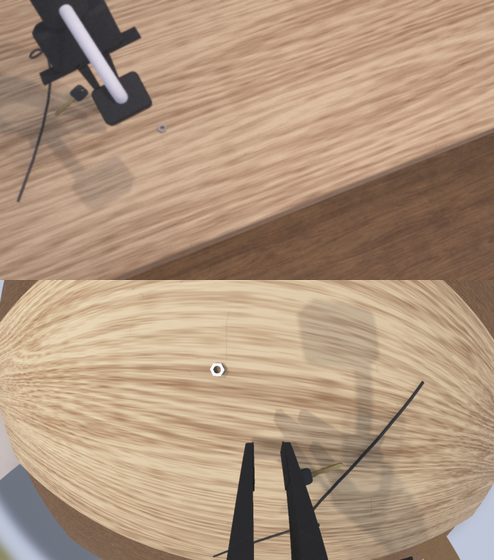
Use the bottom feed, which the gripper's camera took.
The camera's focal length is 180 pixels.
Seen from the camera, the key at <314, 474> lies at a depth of 6.6in.
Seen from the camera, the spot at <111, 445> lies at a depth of 7.0in.
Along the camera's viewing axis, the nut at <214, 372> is 5.4in out.
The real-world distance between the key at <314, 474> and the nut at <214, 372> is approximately 5.2in.
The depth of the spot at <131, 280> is 4.3in.
